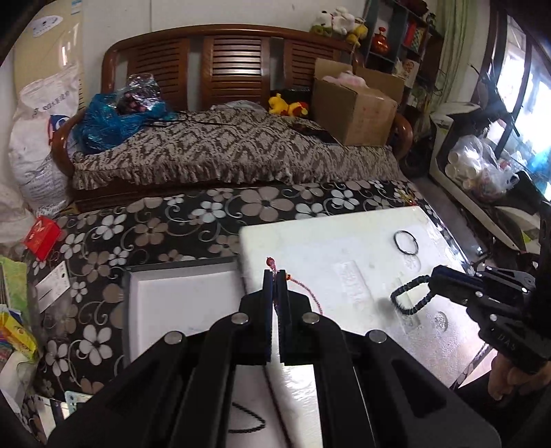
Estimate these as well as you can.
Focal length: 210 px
Not the pixel distance, the real one: how far is the spot at (356, 60) from the spot at (349, 283)? In cm, please. No need to be exact. Answer in JSON.
Answer: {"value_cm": 148}
For the log: distance between the spot at (354, 71) and the spot at (246, 349)? In cm, please. No need to be exact. Answer in JSON.
Answer: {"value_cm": 148}
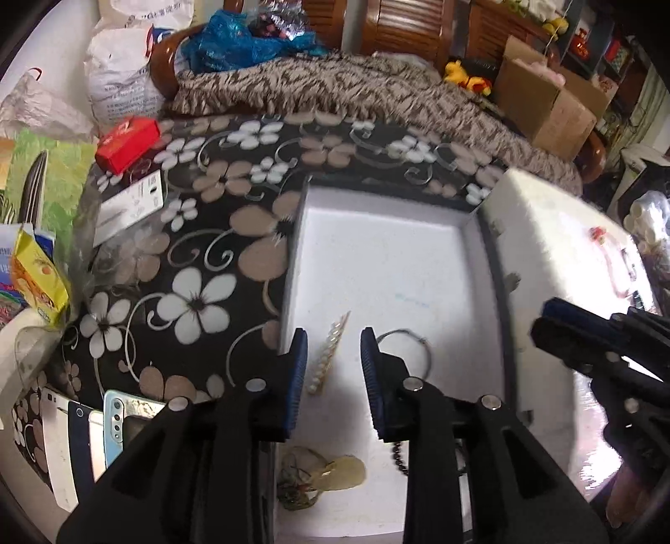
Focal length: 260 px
Not the pixel distance, the real one: how far is the spot at (329, 282) from the spot at (266, 296)? In cm, please. No need to be exact. Answer in JSON.
Answer: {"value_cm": 5}
For the log: distance between the spot at (199, 255) and the spot at (175, 196)? In cm, please. No need to be exact. Answer in JSON.
Answer: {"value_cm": 9}
